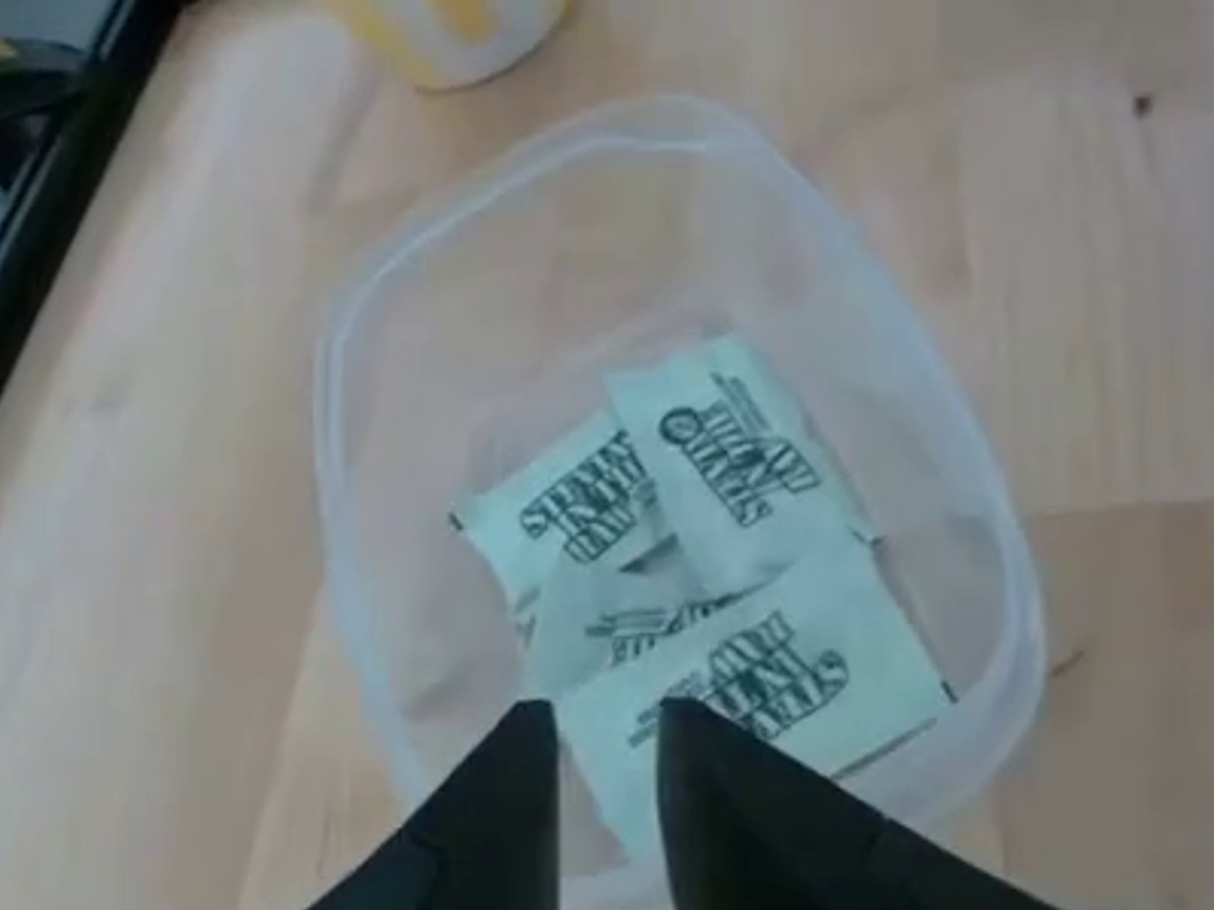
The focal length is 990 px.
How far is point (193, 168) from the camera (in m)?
0.343
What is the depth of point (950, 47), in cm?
22.0
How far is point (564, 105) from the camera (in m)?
0.271
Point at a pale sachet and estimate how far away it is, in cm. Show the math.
Position in the image: (759, 512)
Edge pixels: (659, 499), (807, 429)
Size in the image = √((807 - 659)² + (499 - 429)²) = 164 px
Real size ≈ 3.2 cm
Depth = focal length × real size / size in the image = 990 × 3.2 / 164 = 19.3 cm
